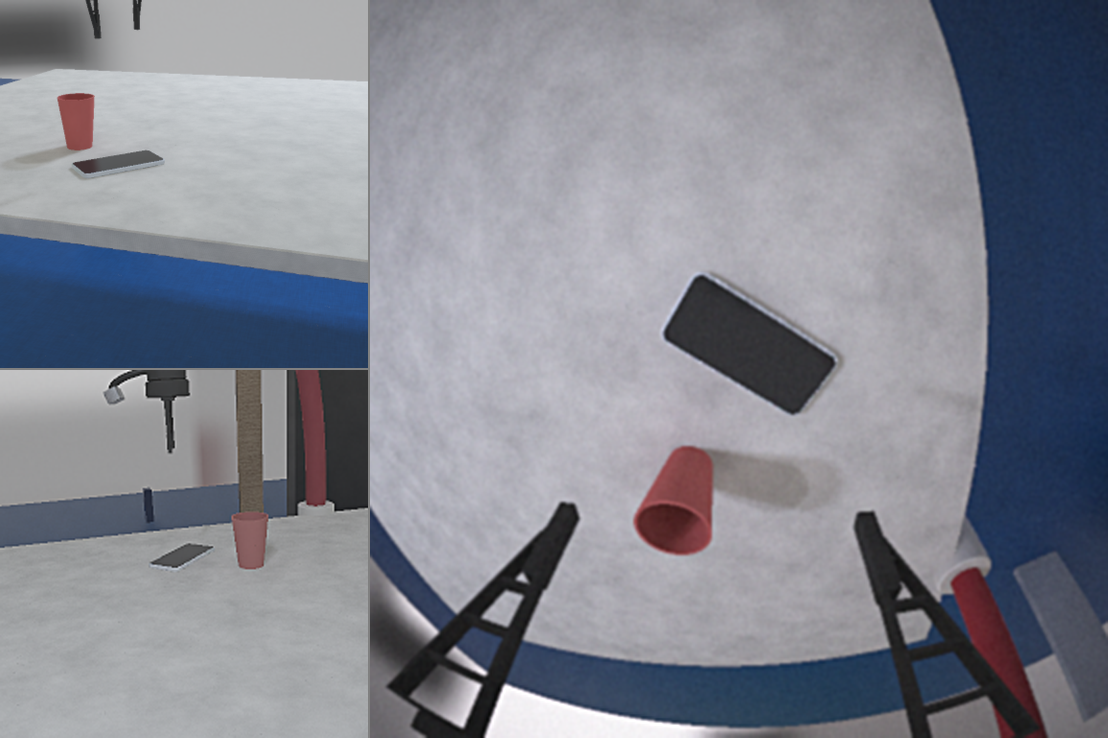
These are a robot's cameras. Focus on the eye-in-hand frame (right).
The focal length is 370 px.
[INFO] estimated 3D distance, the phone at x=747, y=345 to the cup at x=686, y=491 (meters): 0.133
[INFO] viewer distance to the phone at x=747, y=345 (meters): 0.313
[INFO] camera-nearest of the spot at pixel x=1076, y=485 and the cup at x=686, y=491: cup at x=686, y=491
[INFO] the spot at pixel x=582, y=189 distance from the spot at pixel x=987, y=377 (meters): 1.300
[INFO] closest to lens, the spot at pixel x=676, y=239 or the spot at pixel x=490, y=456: spot at pixel x=676, y=239
